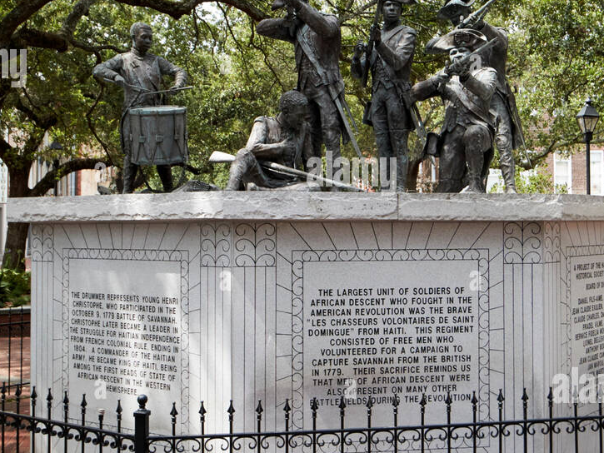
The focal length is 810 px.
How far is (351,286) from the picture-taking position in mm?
6567

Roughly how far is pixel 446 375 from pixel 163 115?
3.67 m

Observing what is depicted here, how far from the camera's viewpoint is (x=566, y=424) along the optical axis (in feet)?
22.5

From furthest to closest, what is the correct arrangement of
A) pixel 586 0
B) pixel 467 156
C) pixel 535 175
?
pixel 535 175 → pixel 586 0 → pixel 467 156

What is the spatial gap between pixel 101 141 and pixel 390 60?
12.7 m

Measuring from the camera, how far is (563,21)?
687 inches

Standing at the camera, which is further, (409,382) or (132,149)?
(132,149)

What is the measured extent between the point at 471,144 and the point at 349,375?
2545mm

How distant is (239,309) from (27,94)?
52.5ft

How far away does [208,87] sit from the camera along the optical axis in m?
26.8

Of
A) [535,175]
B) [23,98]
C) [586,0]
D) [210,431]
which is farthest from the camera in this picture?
[535,175]

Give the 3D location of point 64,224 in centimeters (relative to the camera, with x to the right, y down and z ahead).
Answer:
(-222, -2, 771)

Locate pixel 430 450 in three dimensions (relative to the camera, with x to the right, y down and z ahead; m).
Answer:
(1.05, 1.82, 6.54)

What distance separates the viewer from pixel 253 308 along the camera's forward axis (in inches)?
251

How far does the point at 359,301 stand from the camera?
6.58m

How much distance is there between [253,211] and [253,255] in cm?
43

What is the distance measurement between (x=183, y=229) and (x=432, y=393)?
2.46 m

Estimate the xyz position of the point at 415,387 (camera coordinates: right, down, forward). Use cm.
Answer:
(93, 132, 660)

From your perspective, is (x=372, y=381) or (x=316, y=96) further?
(x=316, y=96)

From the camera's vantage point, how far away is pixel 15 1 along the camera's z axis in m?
16.4

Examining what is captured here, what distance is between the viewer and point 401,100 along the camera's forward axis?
8.28 metres

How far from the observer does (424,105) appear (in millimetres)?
32237

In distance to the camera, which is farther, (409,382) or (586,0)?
(586,0)
